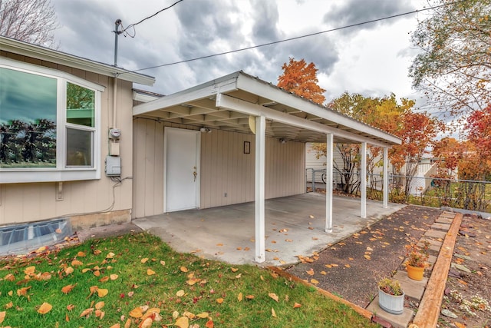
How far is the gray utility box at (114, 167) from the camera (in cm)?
411.3
